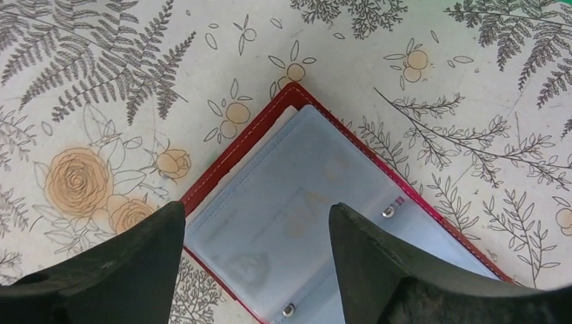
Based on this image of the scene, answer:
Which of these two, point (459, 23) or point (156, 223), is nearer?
point (156, 223)

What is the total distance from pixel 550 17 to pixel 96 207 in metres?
0.253

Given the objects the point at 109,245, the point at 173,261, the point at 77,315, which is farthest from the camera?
the point at 173,261

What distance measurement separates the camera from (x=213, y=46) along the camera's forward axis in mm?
198

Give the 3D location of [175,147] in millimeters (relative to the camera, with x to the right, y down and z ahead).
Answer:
(-60, -8, 199)

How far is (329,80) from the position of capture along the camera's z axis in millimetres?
196

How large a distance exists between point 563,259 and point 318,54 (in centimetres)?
15.7

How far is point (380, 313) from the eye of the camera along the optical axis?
8.9 cm

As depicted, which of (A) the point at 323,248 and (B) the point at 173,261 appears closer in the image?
(B) the point at 173,261

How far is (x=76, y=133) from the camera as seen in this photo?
20.2 centimetres

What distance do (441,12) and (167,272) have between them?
0.578 feet

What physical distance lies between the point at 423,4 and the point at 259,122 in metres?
0.101

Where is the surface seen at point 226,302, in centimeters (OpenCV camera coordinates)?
(-3.2, 7.6, 20.0)

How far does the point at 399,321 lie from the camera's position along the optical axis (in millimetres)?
78

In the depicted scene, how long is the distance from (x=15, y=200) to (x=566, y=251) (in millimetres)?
293

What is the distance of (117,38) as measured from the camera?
20.0 cm

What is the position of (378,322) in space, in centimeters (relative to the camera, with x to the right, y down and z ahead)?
(2.2, 3.8, 9.0)

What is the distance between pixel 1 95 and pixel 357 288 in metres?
0.221

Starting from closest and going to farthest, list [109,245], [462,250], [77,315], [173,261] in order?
1. [77,315]
2. [109,245]
3. [173,261]
4. [462,250]

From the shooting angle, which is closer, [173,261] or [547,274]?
[173,261]

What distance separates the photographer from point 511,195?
192mm

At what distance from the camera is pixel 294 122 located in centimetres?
18.9

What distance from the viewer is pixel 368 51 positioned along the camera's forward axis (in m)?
0.195
